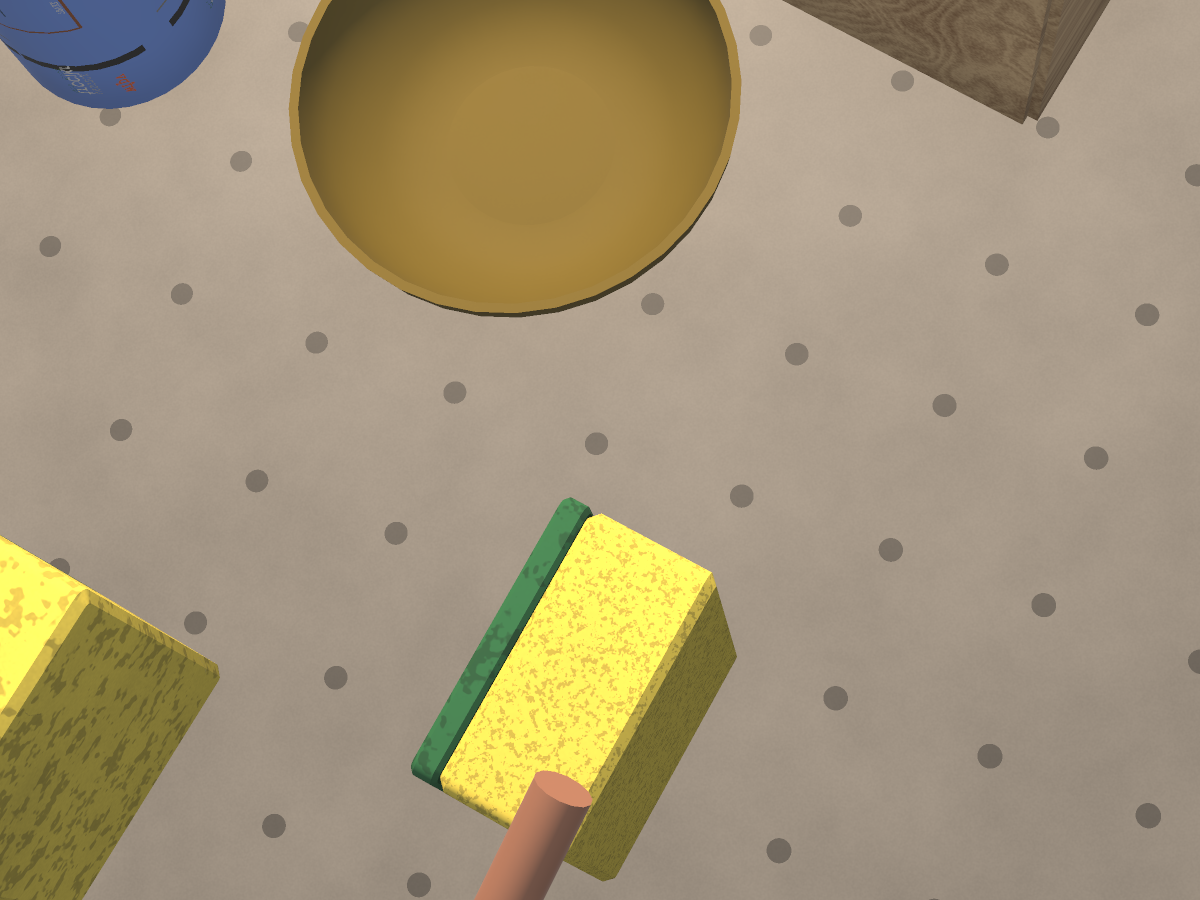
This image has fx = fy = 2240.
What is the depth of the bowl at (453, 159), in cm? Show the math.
True span ≈ 13.5 cm
Endpoints: (295, 159), (729, 159)
Span in the image = 729 - 295 = 434 px
Depth = focal length · true span / span in the image = 2240 · 13.5 / 434 = 69.7 cm
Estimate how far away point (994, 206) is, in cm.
71.7
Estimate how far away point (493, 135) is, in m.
0.736
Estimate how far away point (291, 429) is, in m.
0.723
